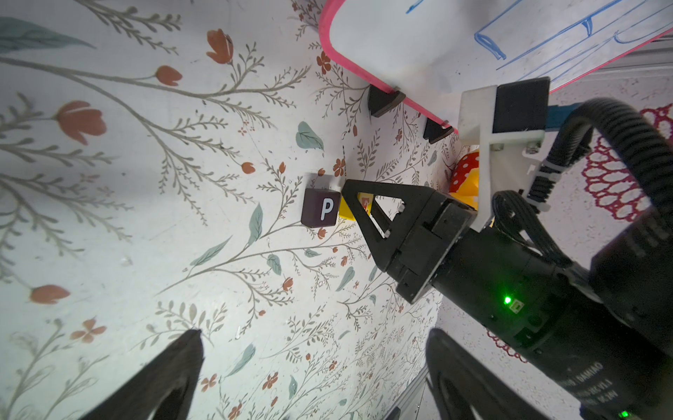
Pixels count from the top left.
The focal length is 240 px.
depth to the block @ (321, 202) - 19.1 cm
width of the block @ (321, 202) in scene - 3.1 cm
